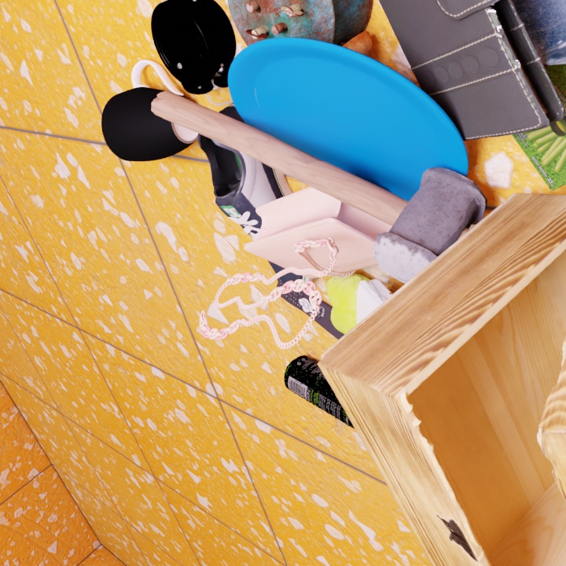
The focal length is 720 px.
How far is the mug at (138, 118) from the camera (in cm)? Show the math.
Endpoints: (150, 60), (150, 160)
Physical size ≈ 12.0 cm
Size in pixels = 160 − 60 = 100 px
Distance from the camera = focal length × physical size / size in pixels = 720 × 12.0 / 100 = 86.4 cm
